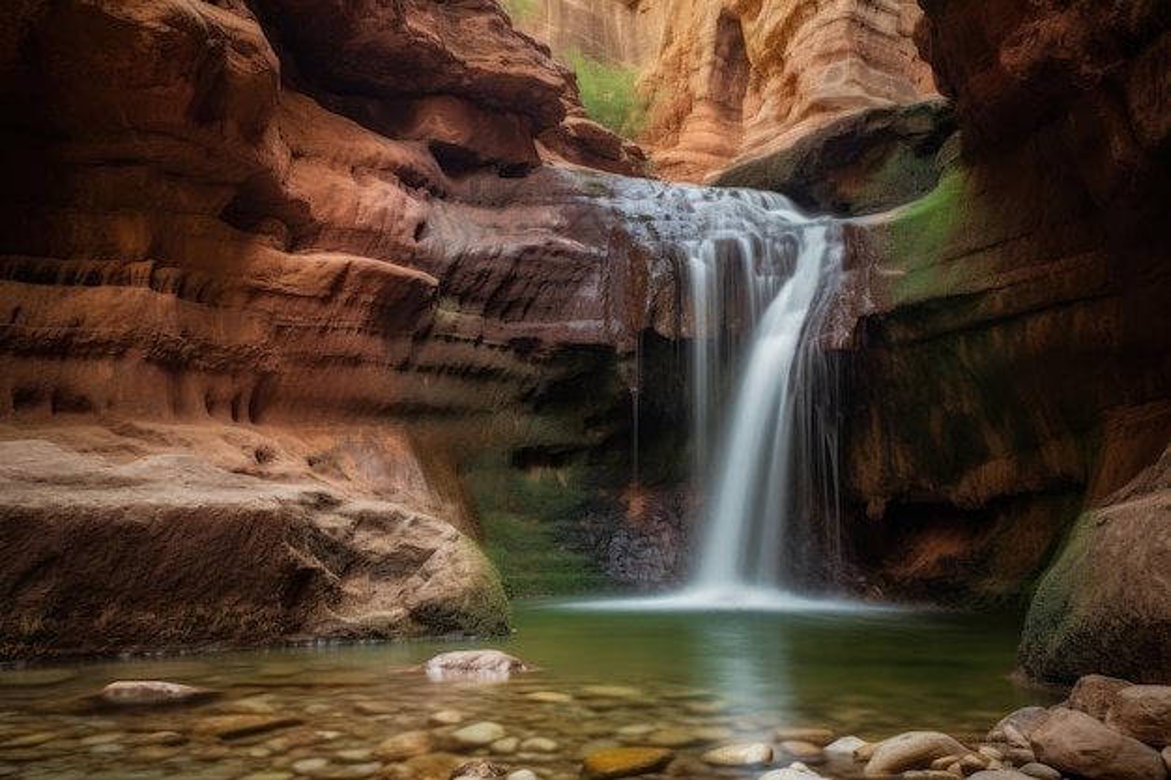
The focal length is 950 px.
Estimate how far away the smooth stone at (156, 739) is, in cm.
342.4
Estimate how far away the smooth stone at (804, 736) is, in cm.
364.8
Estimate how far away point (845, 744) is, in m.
3.420
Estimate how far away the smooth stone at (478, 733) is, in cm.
353.3
